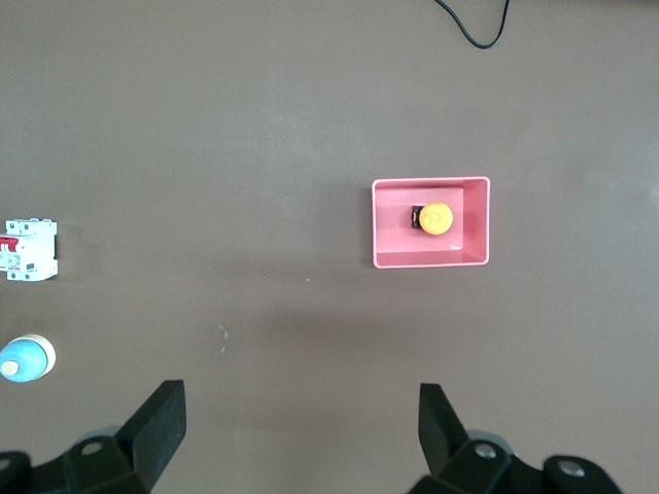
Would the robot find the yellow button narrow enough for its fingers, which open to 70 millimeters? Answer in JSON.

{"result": true}

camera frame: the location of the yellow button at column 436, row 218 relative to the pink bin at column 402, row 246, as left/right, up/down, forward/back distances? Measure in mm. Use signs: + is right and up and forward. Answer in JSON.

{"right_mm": 25, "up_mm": 33, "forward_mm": -87}

